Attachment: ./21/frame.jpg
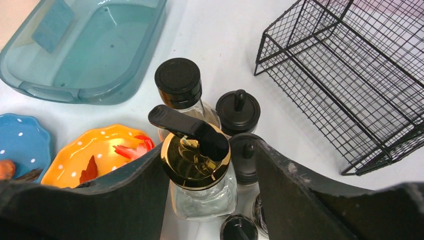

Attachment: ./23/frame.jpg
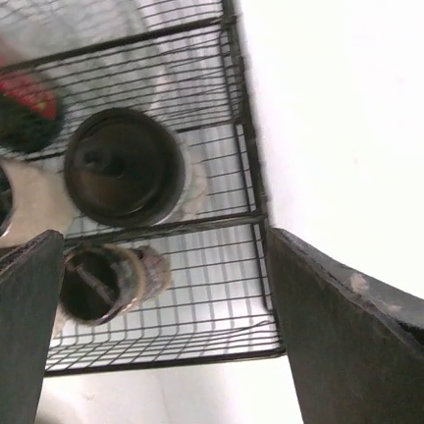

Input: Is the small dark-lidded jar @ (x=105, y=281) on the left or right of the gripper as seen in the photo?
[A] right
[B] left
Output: B
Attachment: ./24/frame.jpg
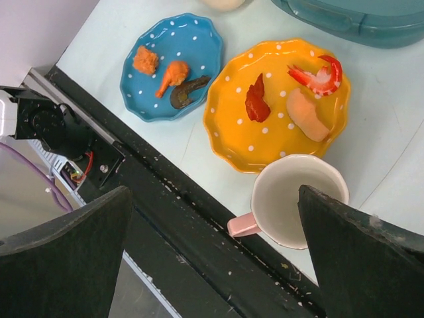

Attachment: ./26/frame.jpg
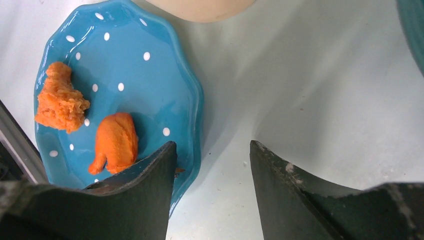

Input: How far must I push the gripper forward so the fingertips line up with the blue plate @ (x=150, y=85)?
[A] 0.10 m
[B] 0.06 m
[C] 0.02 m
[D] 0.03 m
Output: B
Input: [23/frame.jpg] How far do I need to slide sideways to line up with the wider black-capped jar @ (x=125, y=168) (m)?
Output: left: 0.02 m
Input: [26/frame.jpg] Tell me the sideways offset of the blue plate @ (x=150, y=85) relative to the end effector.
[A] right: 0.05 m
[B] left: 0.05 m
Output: B
